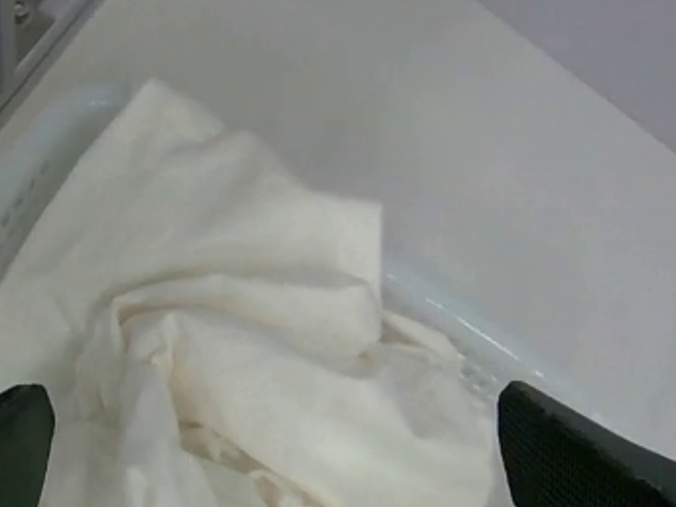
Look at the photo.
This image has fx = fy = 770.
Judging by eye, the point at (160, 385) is 288mm from the camera.
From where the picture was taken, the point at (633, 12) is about 553mm away.
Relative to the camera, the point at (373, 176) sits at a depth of 523mm.
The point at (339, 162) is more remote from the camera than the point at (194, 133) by 159mm.
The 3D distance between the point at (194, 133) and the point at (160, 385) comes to 127mm.
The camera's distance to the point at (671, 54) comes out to 566mm.
